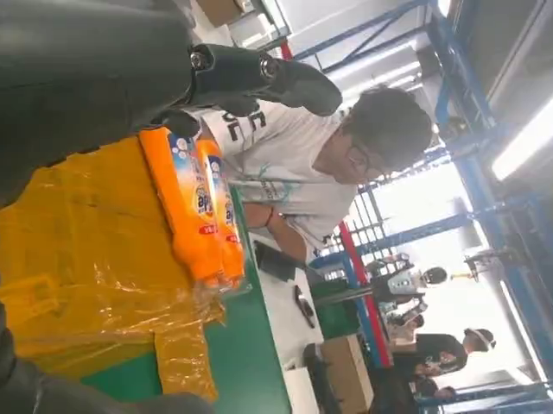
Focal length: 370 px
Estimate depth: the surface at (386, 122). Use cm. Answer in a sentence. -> It's about 91.7 cm away.
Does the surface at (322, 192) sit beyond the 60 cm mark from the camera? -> yes
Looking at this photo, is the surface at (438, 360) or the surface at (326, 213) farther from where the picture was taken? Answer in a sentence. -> The surface at (438, 360) is deeper.
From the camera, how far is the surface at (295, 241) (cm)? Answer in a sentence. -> The depth is 112.0 cm.
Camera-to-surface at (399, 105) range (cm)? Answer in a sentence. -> That's 92.6 cm.
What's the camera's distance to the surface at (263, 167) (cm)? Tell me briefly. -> 106.8 cm or so.
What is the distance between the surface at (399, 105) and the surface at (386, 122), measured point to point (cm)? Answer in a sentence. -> My estimate is 5.7 cm.
